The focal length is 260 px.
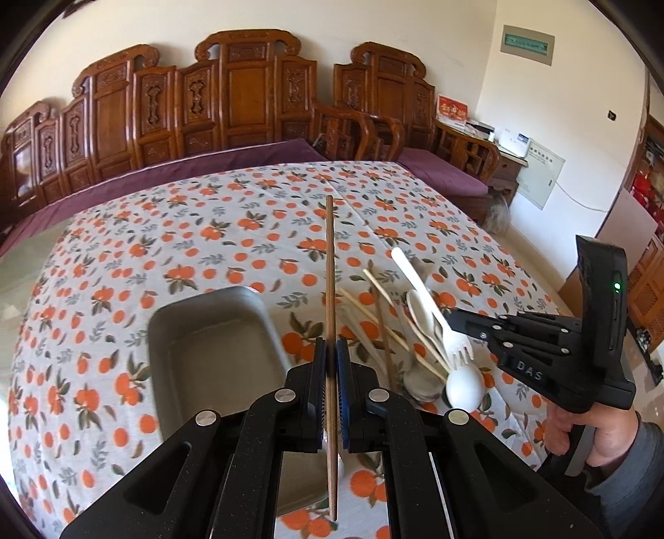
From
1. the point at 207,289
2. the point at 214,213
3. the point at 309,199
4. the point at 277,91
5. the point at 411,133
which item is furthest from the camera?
the point at 411,133

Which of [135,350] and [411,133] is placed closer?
[135,350]

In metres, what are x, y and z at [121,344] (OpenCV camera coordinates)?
(-0.256, 0.076, 0.226)

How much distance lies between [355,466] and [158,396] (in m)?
0.18

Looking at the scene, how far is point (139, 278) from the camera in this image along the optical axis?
30.1cm

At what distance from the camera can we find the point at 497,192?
139.9cm

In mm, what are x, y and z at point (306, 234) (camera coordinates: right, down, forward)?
(-41, -78, 412)

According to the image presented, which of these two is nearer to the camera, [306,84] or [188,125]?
[188,125]

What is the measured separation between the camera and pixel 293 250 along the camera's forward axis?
1.245 feet

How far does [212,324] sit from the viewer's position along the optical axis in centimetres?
26.6

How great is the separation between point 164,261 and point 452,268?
467mm

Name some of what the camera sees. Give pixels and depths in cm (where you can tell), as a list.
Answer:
- matching armchair (398, 108): 122.6 cm
- red card (452, 108): 130.8 cm
- purple cushion (174, 174): 80.9 cm
- brown chopstick (329, 273)
- metal tray (207, 344): 25.2 cm
- carved wooden sofa (248, 95): 93.3 cm

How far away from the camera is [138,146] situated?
82.3cm

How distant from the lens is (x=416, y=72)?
111.1cm

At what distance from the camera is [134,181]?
0.77 m

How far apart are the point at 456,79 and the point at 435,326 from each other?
76.07 inches

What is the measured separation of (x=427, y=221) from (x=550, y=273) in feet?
5.06

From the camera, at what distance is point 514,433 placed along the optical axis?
20.4cm
